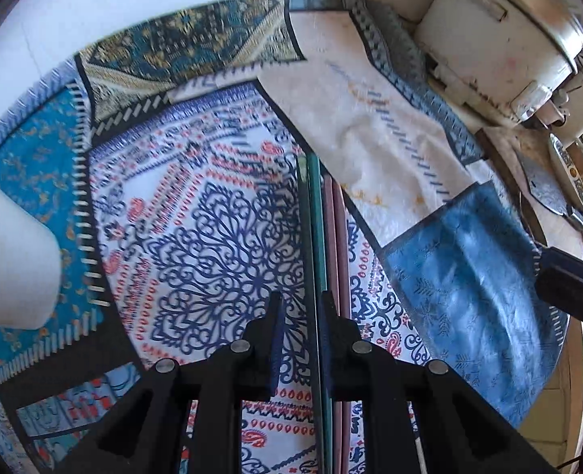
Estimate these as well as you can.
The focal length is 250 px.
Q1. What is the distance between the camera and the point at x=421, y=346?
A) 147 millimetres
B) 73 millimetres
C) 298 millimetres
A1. A) 147 millimetres

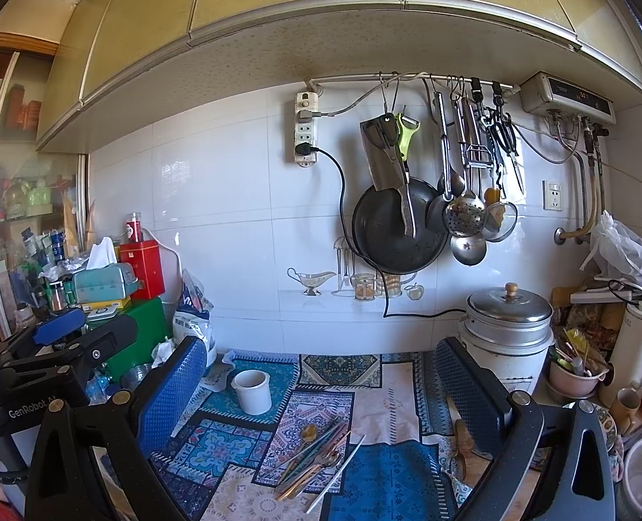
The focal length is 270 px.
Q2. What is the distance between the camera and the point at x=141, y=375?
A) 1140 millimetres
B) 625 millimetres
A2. B) 625 millimetres

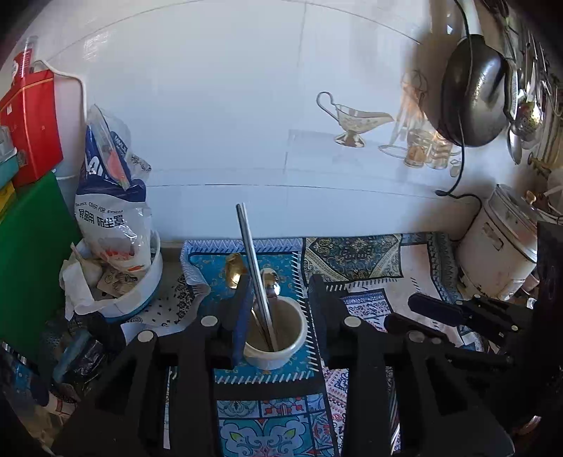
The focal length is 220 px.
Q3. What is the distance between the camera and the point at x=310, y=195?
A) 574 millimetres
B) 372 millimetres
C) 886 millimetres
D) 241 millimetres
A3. B) 372 millimetres

